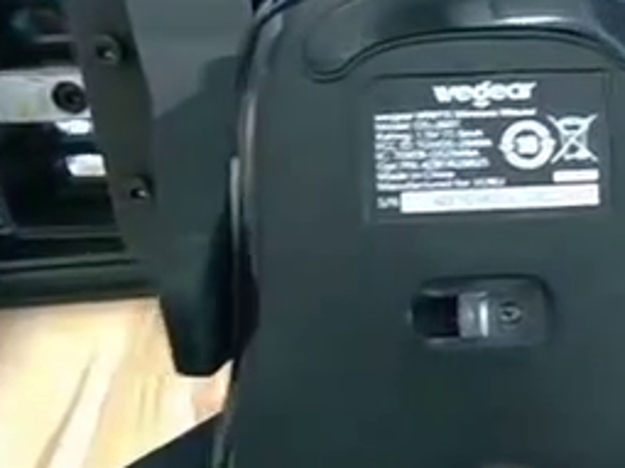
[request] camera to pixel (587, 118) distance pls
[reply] About 8 centimeters.
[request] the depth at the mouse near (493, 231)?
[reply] 8 centimeters or so.
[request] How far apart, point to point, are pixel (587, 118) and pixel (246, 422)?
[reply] About 5 centimeters apart.
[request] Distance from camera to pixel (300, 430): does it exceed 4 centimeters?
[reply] yep
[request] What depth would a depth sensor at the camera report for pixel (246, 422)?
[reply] 8 centimeters or so.
